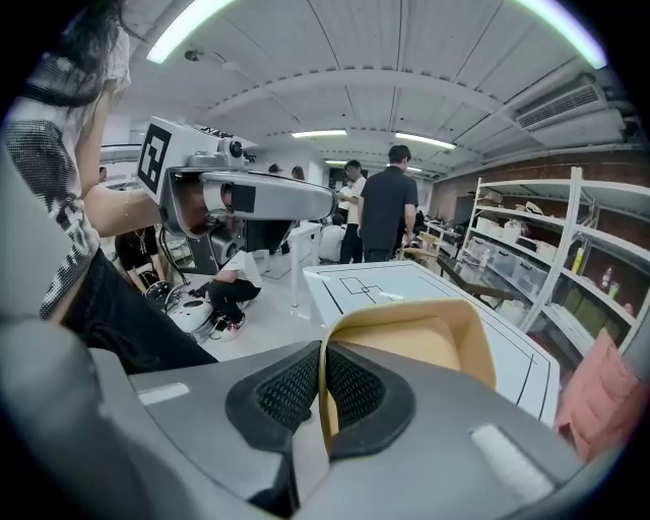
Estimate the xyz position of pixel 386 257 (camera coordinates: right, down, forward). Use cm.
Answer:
(57.4, -6.4, 136.8)

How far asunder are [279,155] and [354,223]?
5.276 metres

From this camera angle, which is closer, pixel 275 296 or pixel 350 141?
pixel 275 296

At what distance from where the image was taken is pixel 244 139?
3.909 m

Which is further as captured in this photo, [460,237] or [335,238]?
[460,237]

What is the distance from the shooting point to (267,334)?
127.6 centimetres

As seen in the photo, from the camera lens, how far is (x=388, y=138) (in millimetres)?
3419

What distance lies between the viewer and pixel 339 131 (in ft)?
9.113

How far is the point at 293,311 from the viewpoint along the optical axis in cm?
160.3

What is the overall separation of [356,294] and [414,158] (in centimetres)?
638.9

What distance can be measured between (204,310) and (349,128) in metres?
4.814

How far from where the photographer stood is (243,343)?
1138mm

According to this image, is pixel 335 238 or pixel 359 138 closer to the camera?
pixel 335 238

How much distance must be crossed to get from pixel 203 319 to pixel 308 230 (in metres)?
1.243

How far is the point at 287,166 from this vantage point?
17.294ft

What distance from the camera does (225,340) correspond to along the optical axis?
3.644 ft

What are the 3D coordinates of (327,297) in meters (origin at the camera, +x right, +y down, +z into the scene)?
(0.008, 0.098, 0.451)
